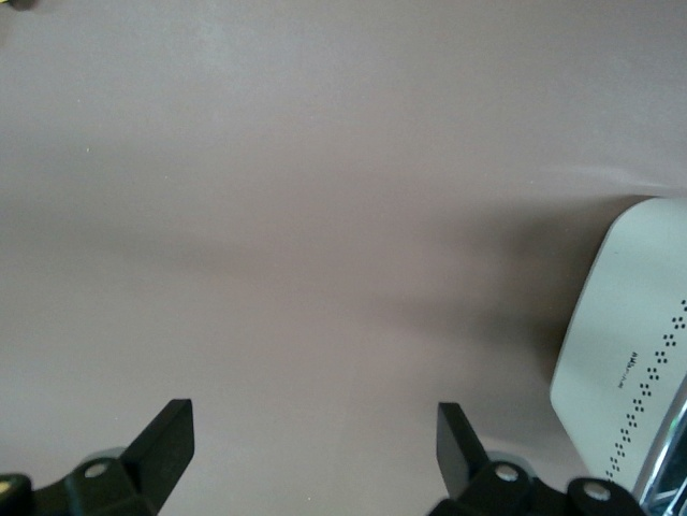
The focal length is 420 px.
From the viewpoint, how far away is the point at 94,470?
10.5 cm

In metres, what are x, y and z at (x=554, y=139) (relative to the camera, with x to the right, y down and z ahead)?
(0.190, -0.110, 0.376)

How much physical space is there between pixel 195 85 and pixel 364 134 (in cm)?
17.0

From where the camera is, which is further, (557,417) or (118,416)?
(118,416)

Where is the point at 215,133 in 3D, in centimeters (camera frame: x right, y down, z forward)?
(-13.0, -12.5, 41.0)

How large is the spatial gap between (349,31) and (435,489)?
0.518m

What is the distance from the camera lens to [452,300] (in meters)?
0.433

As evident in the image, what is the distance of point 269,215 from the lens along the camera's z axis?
42.9cm

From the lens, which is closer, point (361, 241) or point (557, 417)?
point (361, 241)

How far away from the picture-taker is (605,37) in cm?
34.8

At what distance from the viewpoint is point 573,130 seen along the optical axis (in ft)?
1.221

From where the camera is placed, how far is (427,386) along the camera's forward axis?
467mm

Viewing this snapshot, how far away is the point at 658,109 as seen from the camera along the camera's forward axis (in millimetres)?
360

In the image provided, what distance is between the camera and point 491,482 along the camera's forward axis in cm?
10.1

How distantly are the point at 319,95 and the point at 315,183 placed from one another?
0.082 meters

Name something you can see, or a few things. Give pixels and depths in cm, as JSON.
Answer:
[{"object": "cream toaster", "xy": [633, 376], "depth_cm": 29.9}]

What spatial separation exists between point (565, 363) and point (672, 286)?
15.2 centimetres

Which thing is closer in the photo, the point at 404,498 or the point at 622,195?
the point at 622,195
